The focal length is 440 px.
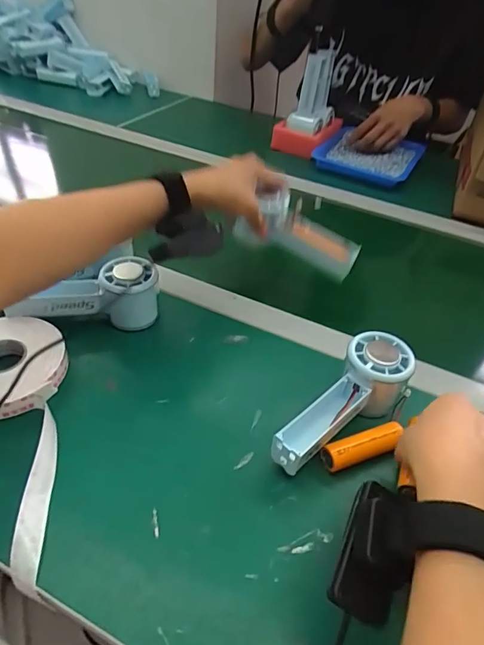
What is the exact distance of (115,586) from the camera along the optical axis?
292 millimetres

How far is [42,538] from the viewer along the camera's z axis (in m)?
0.309

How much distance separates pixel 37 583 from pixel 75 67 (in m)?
1.111

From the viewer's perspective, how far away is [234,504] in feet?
1.108

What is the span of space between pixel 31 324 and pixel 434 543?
392 mm

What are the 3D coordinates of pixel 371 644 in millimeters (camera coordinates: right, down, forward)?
(79, 196, 268)

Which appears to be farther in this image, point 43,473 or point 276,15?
point 276,15

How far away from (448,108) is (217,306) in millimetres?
775

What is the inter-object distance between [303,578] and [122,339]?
0.280 meters

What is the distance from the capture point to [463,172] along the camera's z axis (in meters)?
0.726

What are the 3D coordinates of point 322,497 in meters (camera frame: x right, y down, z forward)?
(0.064, 0.139, 0.350)

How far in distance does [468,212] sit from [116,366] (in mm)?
589

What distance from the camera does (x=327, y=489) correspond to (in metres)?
0.356

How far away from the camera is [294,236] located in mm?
496

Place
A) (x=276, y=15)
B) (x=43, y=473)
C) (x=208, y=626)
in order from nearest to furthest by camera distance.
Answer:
(x=208, y=626), (x=43, y=473), (x=276, y=15)

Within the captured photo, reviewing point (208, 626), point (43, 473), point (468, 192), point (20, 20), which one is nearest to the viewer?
point (208, 626)

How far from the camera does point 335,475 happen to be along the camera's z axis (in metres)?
0.364

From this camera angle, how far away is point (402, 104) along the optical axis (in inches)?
33.26

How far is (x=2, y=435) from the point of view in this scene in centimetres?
37.2

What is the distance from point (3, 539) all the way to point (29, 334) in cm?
19.0

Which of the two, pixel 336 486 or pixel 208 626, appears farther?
pixel 336 486

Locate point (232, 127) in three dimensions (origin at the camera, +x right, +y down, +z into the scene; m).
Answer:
(-0.022, -0.459, 1.036)

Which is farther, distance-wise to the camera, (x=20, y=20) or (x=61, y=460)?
(x=20, y=20)
